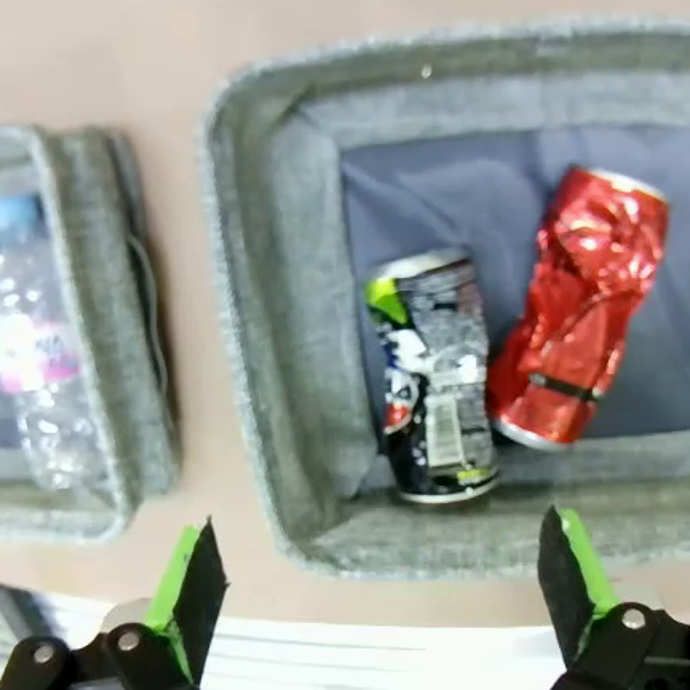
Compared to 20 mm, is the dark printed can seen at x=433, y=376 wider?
yes
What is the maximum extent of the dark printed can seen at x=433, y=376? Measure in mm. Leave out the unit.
114
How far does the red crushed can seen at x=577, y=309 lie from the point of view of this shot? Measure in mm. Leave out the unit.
242
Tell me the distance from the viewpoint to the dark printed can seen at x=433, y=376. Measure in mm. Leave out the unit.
252
